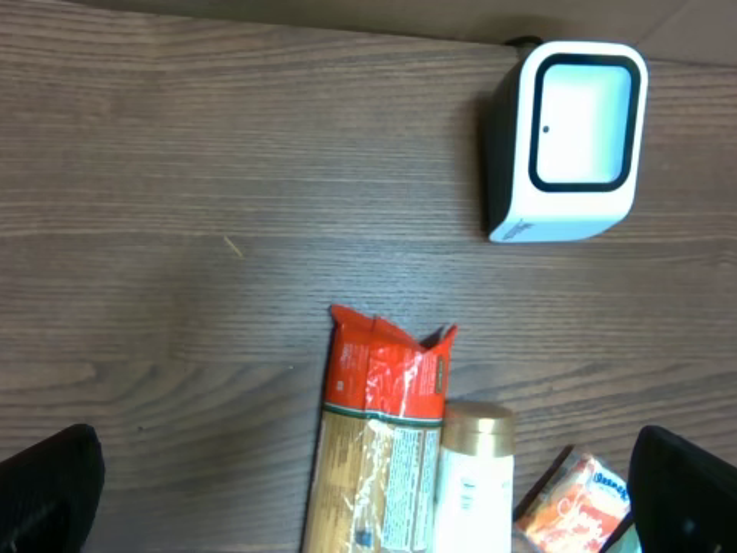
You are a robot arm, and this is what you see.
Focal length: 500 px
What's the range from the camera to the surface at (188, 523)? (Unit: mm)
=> 329 millimeters
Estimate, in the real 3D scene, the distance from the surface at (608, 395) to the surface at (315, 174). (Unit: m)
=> 0.282 meters
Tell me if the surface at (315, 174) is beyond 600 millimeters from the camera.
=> no
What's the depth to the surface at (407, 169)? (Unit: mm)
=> 382 millimeters
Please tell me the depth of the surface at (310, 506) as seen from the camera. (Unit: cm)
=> 33.1 centimeters
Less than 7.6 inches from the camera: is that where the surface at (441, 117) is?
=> no
